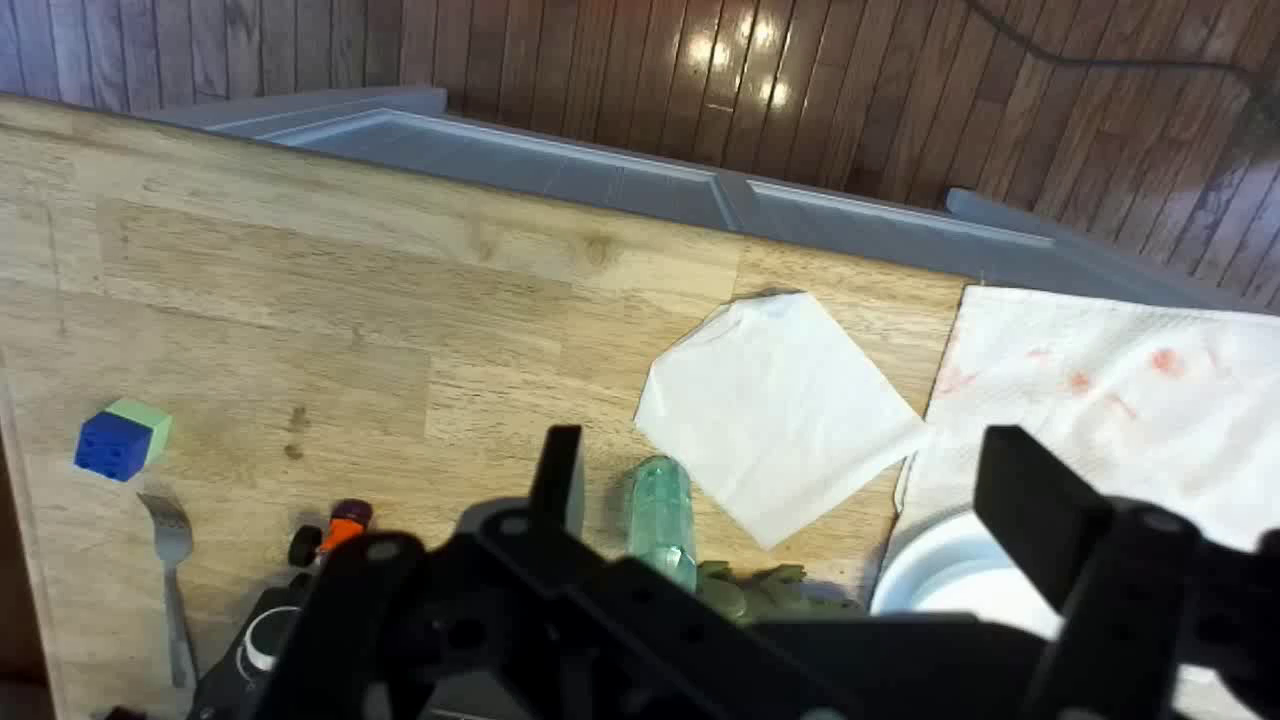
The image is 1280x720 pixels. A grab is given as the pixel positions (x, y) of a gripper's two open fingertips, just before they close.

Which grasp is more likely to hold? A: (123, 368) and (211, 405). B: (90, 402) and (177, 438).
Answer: B

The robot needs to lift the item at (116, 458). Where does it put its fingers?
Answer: [[97, 382], [163, 480]]

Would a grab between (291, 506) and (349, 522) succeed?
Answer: No

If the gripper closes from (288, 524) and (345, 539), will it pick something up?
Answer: Yes

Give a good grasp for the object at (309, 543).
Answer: [[313, 565], [316, 486]]

